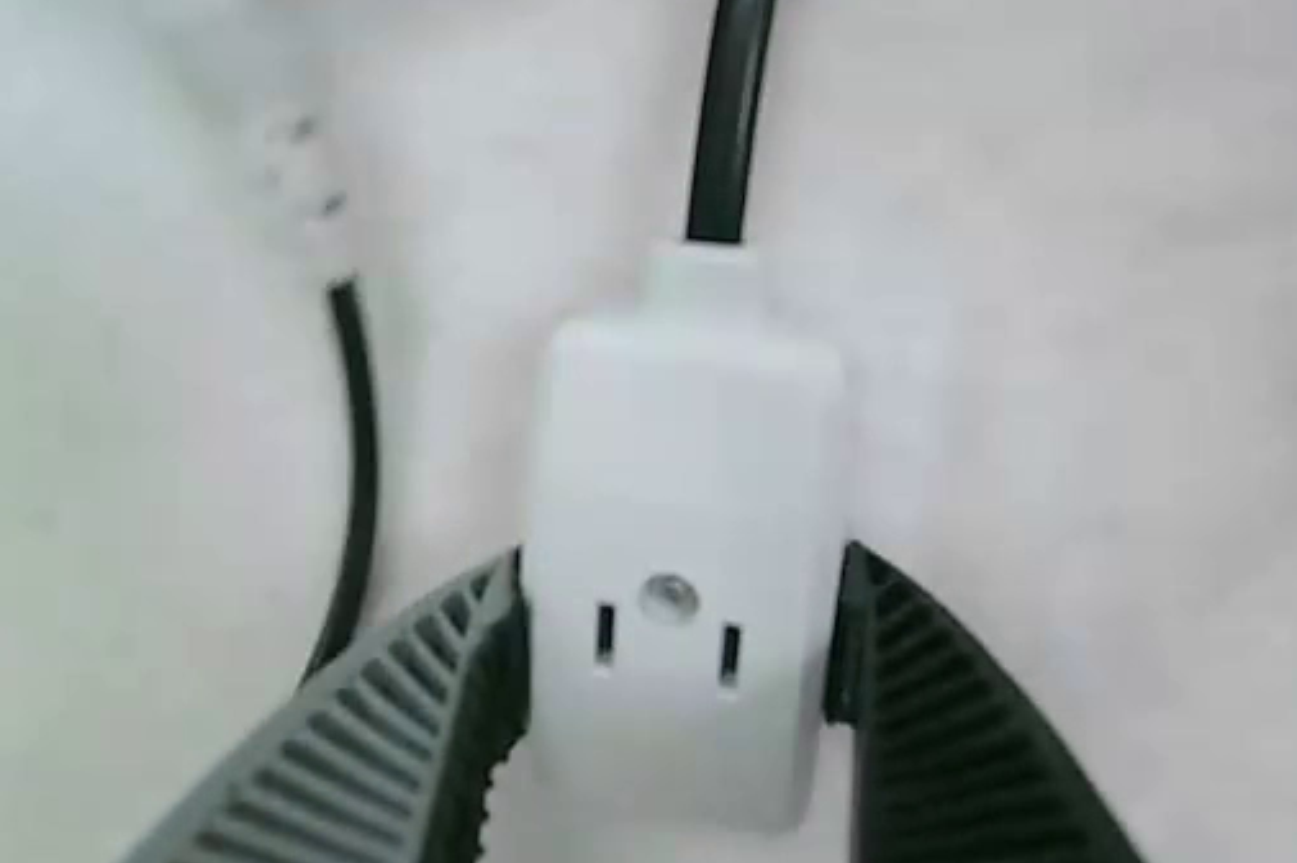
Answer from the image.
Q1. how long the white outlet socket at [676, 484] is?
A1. It measures roughly 5.3 centimetres.

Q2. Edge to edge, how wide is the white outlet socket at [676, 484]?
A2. I'd say 2.8 centimetres.

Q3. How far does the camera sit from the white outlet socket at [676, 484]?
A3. Somewhere near 10.2 centimetres.

